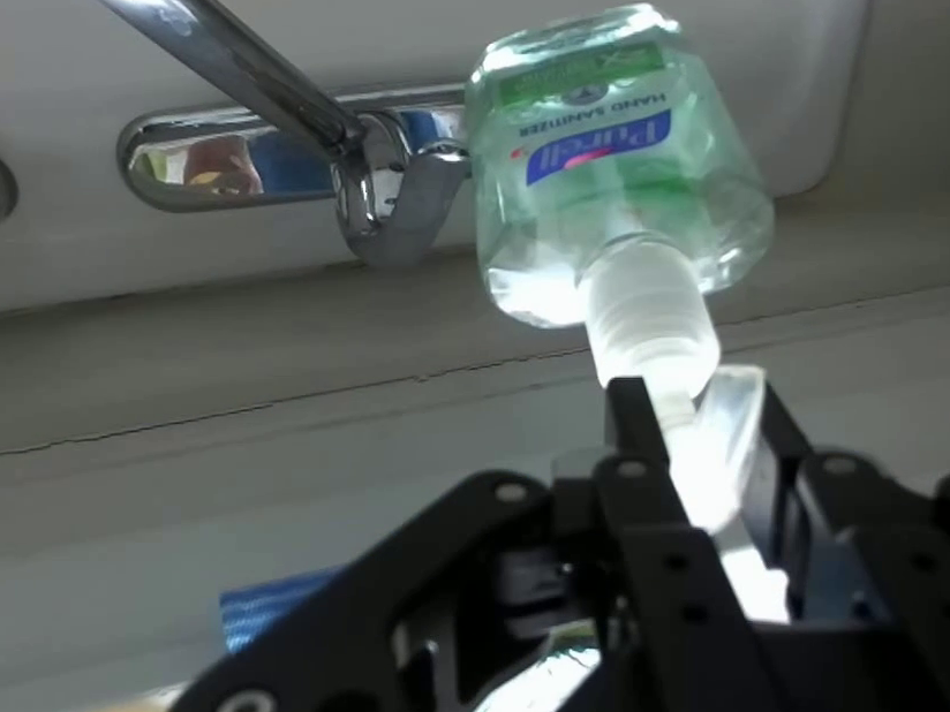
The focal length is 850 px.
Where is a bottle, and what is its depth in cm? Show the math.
Pixel: (620, 196)
Endpoints: (487, 288), (749, 157)
Size in the image = sqrt((749 - 487)**2 + (288 - 157)**2) = 293 px
True size ~ 7.1 cm
Distance = focal length * true size / size in the image = 850 * 7.1 / 293 = 20.6 cm
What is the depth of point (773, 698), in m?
0.075
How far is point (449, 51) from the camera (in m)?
0.467
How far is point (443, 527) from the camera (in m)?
0.112
